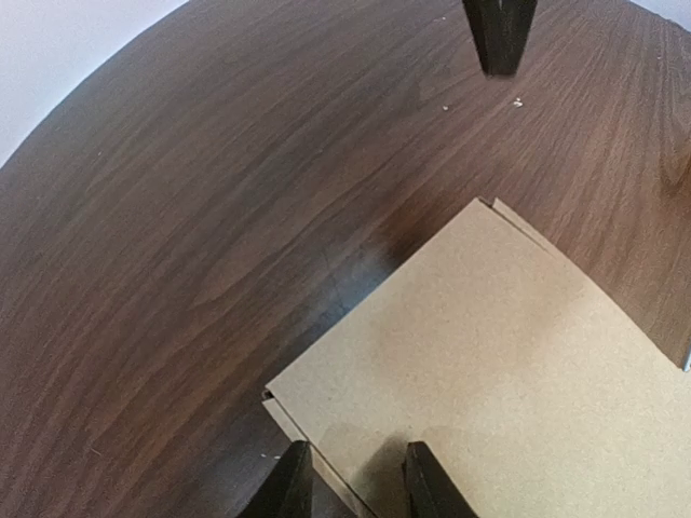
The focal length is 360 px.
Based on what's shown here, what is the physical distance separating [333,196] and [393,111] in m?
0.083

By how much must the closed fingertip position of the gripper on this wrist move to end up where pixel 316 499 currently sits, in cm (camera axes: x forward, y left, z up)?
(4.4, 1.8, -4.7)

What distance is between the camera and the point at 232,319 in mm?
180

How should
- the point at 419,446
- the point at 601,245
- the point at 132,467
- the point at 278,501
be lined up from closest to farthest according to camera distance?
the point at 278,501 < the point at 419,446 < the point at 132,467 < the point at 601,245

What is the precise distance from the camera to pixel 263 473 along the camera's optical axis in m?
0.144

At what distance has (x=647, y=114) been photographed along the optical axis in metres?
0.222

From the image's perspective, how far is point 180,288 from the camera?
0.191 meters

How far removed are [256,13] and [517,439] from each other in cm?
45.4

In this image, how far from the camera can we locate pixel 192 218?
21.2 cm

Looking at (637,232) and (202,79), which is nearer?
(637,232)

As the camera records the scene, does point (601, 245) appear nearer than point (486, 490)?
No

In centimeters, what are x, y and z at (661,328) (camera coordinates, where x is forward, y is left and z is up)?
(15.0, -17.0, -3.2)

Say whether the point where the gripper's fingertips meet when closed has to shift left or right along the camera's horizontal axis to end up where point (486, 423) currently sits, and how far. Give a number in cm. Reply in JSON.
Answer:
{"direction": "right", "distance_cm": 3.3}

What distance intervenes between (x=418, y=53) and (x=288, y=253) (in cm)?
20.8

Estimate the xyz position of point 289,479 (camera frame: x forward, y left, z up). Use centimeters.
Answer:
(7.1, 1.4, -4.7)

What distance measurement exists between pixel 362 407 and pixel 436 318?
0.032 meters

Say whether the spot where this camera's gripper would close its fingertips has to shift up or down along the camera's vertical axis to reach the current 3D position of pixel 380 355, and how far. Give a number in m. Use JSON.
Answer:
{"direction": "up", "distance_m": 0.030}

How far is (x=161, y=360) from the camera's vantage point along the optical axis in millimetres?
173

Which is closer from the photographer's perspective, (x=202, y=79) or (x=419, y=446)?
(x=419, y=446)

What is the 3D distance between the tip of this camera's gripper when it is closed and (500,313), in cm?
5.8

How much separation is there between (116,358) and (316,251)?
0.134 metres

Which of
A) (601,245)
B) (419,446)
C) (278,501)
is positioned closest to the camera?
(278,501)

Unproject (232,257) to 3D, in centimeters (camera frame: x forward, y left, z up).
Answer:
(19.6, 6.8, 0.7)

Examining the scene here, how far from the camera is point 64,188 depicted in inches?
9.75

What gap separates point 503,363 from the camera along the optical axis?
0.304 feet

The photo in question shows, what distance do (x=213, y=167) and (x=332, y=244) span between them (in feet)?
0.355

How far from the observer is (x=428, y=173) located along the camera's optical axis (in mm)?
208
